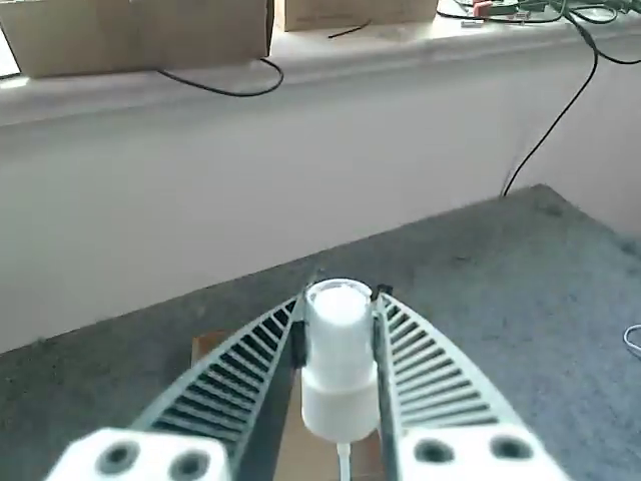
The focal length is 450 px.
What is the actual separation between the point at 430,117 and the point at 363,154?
9.9cm

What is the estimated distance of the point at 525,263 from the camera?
0.602 metres

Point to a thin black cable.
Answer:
[220,91]

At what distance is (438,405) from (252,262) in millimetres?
483

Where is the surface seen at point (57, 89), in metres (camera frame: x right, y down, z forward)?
(-0.192, -0.109, 0.331)

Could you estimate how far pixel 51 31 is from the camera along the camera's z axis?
12.09 inches

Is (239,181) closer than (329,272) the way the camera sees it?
Yes

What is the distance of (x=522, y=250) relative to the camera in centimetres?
62.4

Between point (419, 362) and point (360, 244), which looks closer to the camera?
point (419, 362)

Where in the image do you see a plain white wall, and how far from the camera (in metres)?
[301,180], 0.526 metres

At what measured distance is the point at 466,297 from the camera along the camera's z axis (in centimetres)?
54.8

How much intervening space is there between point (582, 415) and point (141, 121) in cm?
48.9

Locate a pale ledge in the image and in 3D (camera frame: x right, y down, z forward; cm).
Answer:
(401, 46), at (8.1, -19.2, 45.4)

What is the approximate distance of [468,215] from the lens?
0.689m

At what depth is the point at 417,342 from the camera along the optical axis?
0.106 meters

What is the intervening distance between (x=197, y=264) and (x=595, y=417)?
43.4 centimetres

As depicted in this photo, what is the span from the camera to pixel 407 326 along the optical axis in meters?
0.112

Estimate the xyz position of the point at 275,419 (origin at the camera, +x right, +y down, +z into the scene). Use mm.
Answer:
(-10, 42, 105)

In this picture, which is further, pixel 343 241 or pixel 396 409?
pixel 343 241

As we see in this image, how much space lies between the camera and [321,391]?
140 millimetres
